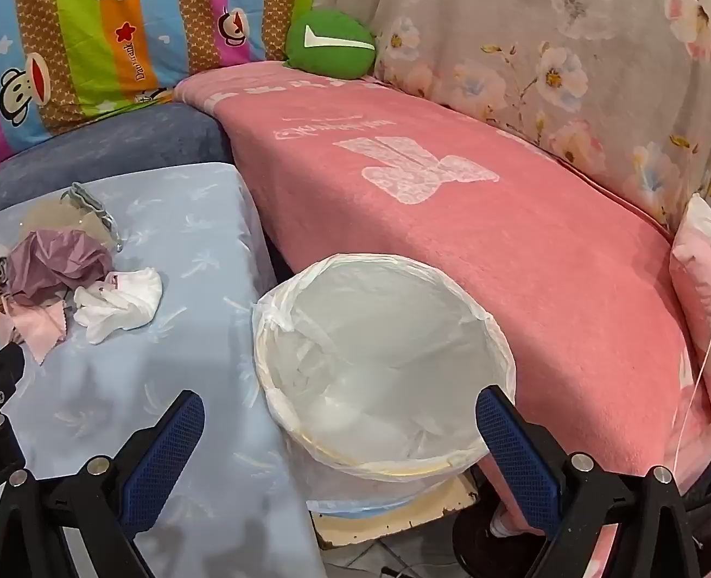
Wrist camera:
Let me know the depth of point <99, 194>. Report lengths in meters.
0.442 m.
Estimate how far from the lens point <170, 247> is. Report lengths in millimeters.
375 mm.
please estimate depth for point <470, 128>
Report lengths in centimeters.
79.6 cm.
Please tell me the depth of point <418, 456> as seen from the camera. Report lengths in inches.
15.8 in.
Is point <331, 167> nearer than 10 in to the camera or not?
No.
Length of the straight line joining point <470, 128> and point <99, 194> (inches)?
34.3 in.
